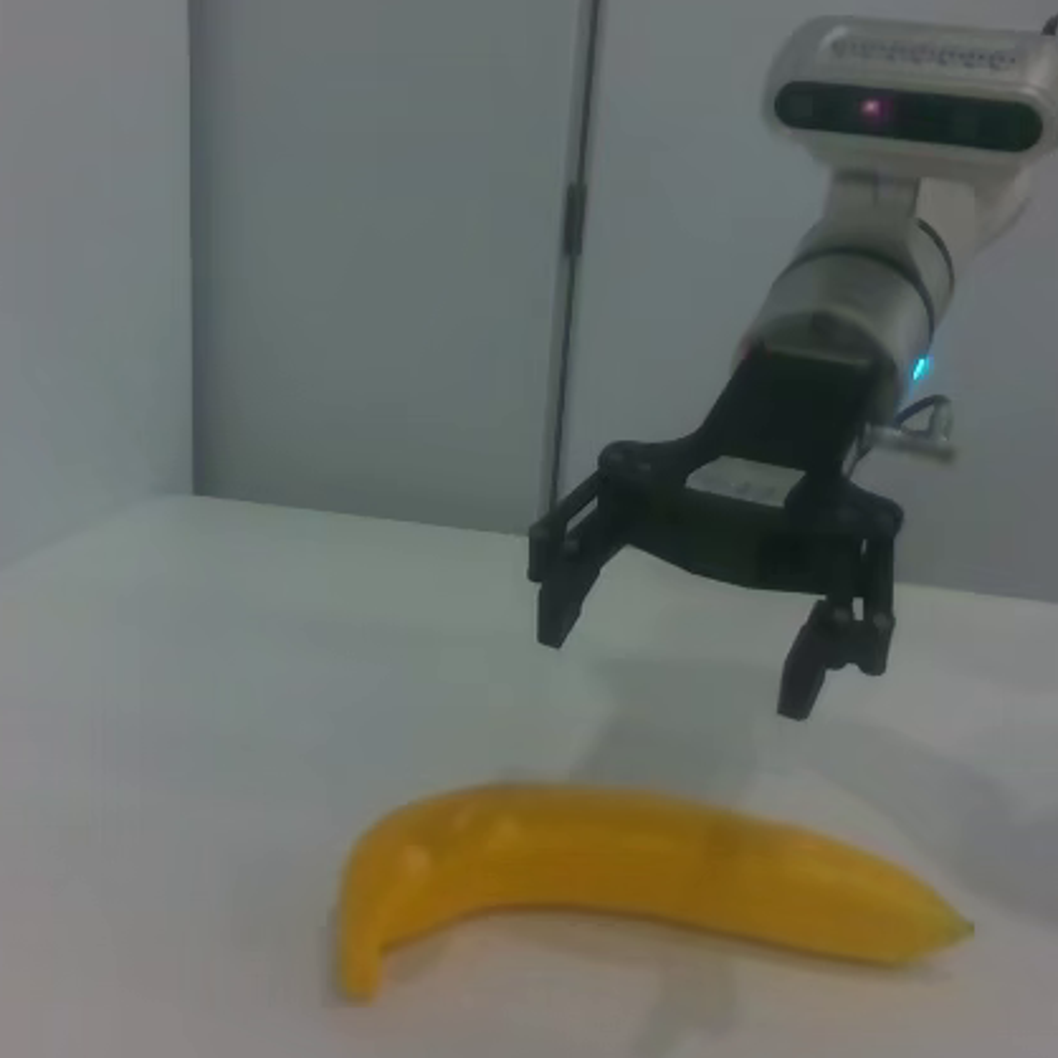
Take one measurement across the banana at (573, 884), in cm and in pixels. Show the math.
Physical size ≈ 17.7 cm
Endpoints: (338, 900), (891, 863)
Size in the image = √((891 - 338)² + (900 - 863)²) = 554 px
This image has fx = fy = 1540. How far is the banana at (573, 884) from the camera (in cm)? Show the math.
Depth = focal length × physical size / size in the image = 1540 × 17.7 / 554 = 49.2 cm
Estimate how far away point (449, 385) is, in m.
0.987
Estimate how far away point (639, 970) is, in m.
0.479
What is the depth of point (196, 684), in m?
0.706
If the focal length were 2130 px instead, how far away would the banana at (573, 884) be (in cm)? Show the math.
Depth = focal length × physical size / size in the image = 2130 × 17.7 / 554 = 68.1 cm
